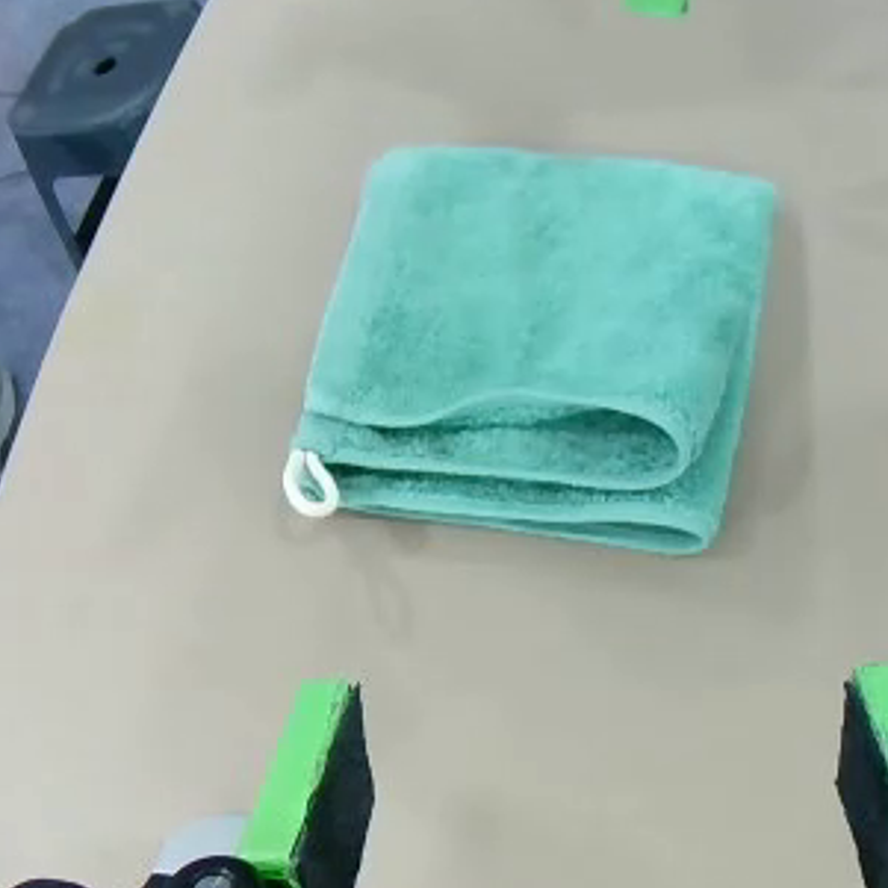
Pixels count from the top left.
Prompt: How far is the green towel located at (532, 361) from where the picture was taken? Round it.
Response: Estimated at 17 inches.

Prompt: I need the width of the green towel located at (532, 361). Round it.
Response: Roughly 7 inches.

